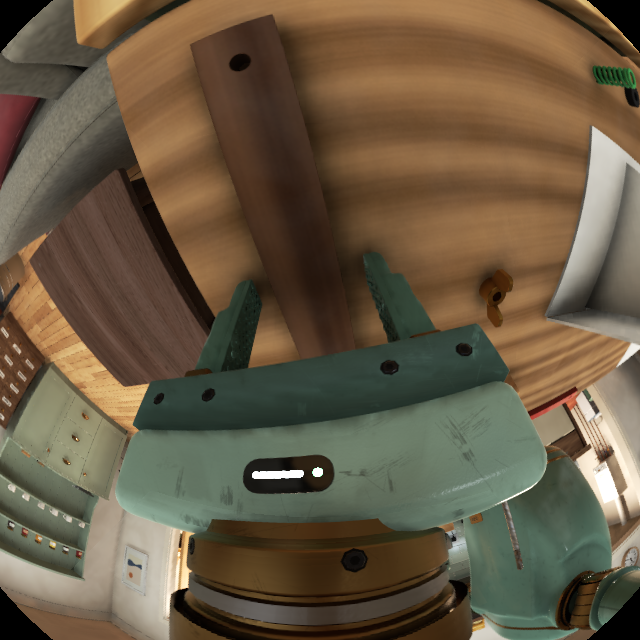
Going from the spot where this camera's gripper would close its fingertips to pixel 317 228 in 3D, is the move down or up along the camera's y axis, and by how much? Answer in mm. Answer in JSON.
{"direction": "up", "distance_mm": 21}

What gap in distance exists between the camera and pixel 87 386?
1.561m

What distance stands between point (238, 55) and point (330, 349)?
0.596 ft

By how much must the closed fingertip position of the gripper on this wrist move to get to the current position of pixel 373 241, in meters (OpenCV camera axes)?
(0.038, -0.022, -0.010)

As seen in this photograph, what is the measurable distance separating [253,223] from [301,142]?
4.6 centimetres

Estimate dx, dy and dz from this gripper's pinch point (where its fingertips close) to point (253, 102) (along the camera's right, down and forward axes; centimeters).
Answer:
(-2.3, -7.1, -7.3)

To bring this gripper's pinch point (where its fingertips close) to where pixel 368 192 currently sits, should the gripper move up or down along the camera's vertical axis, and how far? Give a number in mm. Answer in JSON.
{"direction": "up", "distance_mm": 45}

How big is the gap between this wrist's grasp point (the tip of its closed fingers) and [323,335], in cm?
3.8

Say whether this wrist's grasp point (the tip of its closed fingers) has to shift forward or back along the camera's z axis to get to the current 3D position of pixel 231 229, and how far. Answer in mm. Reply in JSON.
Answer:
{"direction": "back", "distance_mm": 19}

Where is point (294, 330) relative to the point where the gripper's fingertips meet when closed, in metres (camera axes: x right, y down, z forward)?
(-0.010, 0.031, 0.010)

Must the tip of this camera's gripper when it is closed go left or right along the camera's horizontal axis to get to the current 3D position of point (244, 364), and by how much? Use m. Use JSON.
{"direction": "left", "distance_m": 0.029}

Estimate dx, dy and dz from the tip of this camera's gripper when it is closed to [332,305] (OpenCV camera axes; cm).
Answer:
(1.4, 1.6, -0.1)

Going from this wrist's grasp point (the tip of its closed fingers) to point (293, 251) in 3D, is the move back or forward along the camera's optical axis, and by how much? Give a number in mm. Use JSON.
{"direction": "back", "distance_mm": 24}

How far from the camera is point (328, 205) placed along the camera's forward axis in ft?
0.416

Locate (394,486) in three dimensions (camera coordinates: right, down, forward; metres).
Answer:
(0.013, 0.030, 0.037)

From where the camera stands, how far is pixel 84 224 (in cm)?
27.8

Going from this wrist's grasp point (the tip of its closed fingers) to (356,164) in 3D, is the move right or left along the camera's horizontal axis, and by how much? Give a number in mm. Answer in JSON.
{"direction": "right", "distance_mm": 25}

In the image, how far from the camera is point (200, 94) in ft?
0.265

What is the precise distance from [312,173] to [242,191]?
3.4 cm

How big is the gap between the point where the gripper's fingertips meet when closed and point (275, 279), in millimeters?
23
